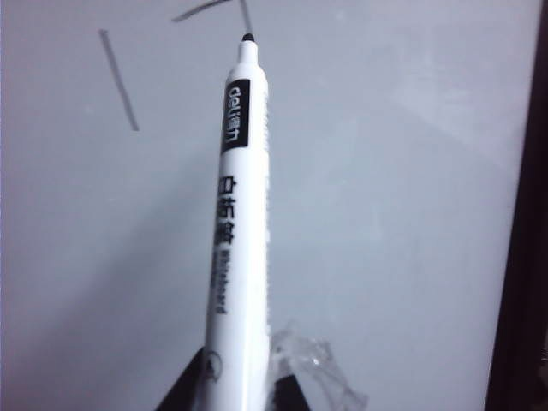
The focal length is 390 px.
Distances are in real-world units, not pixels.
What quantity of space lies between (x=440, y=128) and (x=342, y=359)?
0.837 feet

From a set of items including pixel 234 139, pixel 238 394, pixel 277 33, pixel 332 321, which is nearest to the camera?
pixel 238 394

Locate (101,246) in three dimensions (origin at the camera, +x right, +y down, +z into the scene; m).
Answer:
(-0.169, 0.040, 0.373)

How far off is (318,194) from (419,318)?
16.6 centimetres

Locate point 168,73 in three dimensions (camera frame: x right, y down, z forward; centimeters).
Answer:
(-8.6, -10.2, 30.4)

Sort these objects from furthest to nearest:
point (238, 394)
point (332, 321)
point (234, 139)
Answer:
point (332, 321) > point (234, 139) > point (238, 394)

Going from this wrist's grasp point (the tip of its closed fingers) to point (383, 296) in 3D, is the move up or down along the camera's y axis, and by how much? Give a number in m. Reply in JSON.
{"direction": "down", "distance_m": 0.052}

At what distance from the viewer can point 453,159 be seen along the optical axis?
0.322m

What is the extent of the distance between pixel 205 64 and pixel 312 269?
20.3 cm

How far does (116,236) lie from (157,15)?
0.198 m

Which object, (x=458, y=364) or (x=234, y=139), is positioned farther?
(x=458, y=364)

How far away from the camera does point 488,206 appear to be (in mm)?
335

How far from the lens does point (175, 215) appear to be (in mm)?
354

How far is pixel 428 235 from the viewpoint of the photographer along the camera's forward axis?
0.348m

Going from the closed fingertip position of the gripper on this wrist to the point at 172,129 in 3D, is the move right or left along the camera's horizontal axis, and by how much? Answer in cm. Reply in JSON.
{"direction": "left", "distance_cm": 7.9}

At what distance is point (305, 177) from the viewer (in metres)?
0.332

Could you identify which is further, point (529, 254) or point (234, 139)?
point (529, 254)

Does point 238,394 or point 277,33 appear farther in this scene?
point 277,33

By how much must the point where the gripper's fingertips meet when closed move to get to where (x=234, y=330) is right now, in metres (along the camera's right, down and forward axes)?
(-0.001, -0.009, -0.010)

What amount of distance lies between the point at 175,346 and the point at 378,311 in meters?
0.222

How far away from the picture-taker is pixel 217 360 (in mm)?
84

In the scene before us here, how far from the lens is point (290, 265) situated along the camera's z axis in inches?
14.56

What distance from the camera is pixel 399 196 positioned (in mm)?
336

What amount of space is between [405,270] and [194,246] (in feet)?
0.652

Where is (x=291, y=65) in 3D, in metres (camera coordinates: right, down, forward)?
(0.010, -0.105, 0.296)

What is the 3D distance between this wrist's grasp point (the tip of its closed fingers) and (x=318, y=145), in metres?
0.244

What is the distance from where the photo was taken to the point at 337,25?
0.288 m
